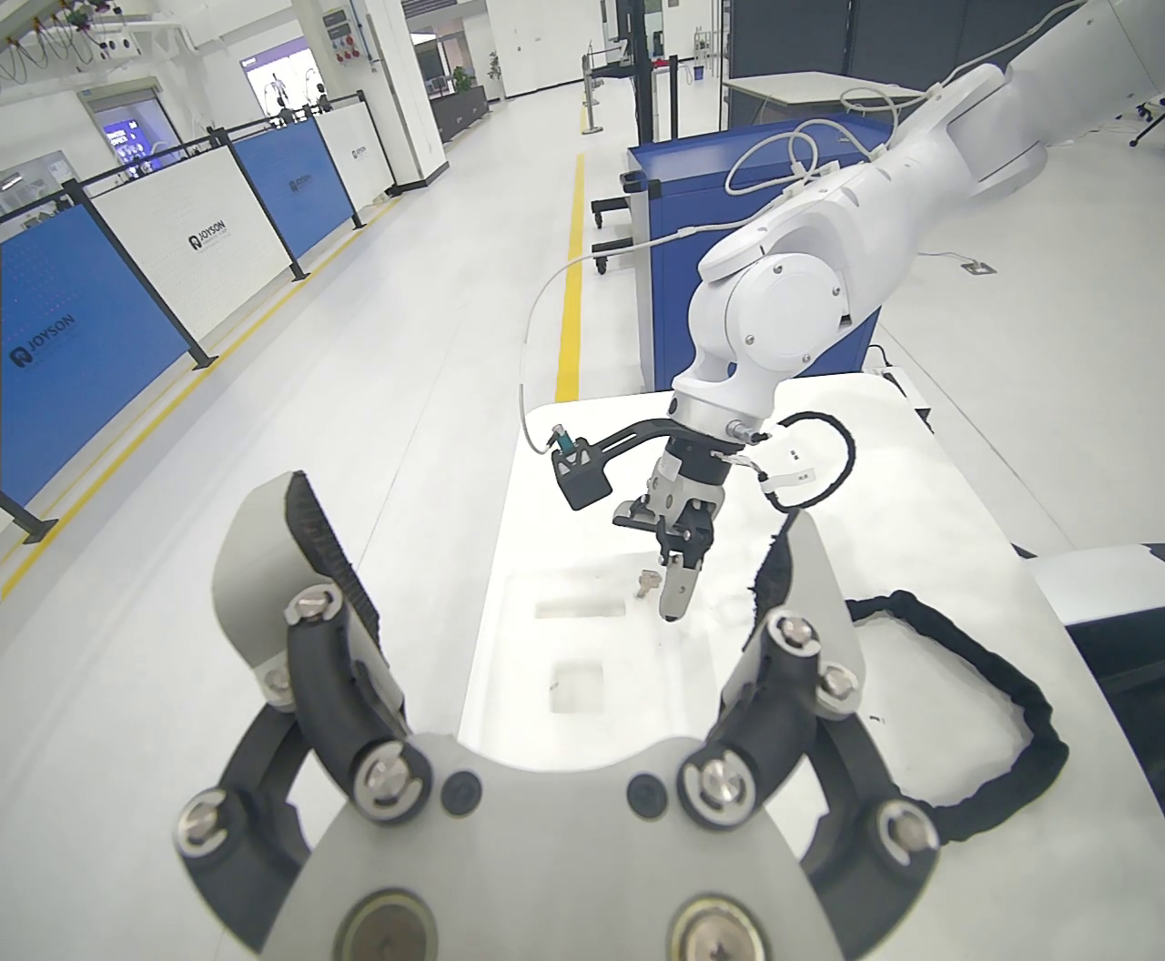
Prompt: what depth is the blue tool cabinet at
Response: About 97.1 centimetres from the camera.

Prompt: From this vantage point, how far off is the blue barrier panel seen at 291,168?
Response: It's 373.0 centimetres away.

